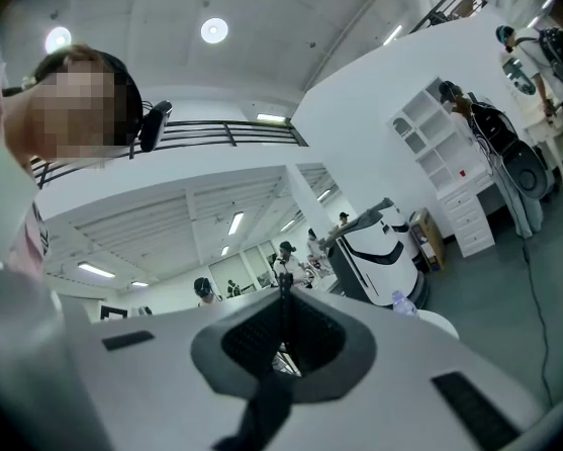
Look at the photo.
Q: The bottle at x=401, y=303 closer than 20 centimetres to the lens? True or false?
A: false
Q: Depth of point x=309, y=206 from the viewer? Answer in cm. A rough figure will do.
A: about 215 centimetres
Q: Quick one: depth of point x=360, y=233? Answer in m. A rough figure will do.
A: about 1.23 metres
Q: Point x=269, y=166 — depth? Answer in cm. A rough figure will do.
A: about 213 centimetres
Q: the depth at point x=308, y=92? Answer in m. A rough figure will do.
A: about 2.37 metres
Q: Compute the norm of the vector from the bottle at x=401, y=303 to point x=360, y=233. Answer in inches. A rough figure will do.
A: about 38 inches
